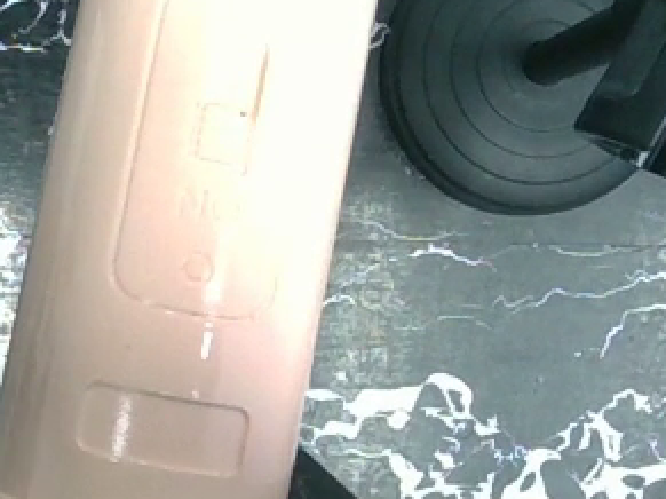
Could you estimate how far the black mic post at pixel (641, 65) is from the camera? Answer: approx. 230 mm
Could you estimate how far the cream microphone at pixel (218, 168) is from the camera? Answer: approx. 100 mm
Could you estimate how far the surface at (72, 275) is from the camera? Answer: approx. 99 mm
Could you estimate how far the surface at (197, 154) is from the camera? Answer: approx. 99 mm
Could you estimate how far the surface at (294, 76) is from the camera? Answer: approx. 103 mm
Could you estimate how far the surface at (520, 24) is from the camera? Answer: approx. 400 mm
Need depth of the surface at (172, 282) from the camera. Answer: approx. 99 mm
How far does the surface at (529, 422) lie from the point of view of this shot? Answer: approx. 424 mm
